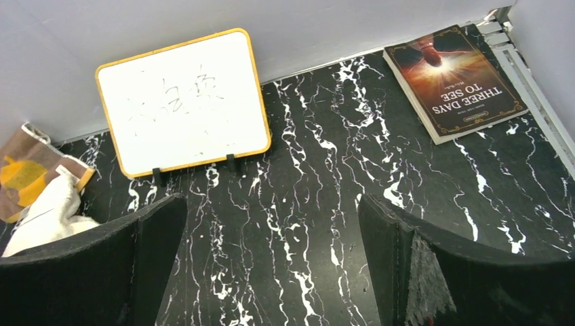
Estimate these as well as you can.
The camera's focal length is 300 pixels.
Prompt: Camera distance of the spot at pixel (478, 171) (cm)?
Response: 43.4 cm.

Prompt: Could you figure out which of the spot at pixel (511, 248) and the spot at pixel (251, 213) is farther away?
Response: The spot at pixel (251, 213).

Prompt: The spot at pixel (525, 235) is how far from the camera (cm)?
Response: 38.7 cm.

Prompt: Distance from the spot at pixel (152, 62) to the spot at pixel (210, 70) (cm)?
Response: 10.8 cm.

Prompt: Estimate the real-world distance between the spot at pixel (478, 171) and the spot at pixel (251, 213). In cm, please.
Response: 35.8 cm.

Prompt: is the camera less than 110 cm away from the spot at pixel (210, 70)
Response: Yes.

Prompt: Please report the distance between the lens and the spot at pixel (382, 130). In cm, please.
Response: 50.0 cm.

